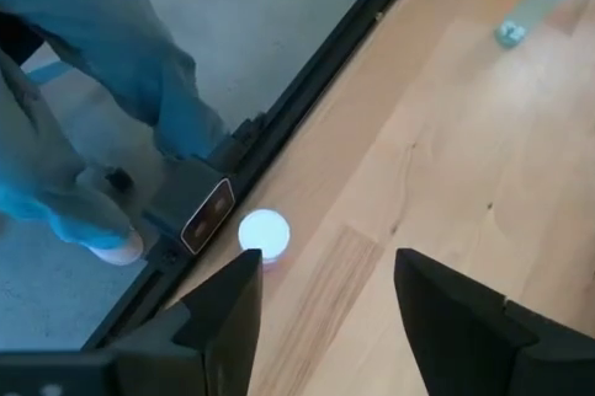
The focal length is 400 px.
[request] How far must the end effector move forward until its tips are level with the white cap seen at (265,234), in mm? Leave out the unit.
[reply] 92
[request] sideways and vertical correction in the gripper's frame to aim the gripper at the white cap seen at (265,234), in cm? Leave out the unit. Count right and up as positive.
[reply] [-2.6, -3.2]
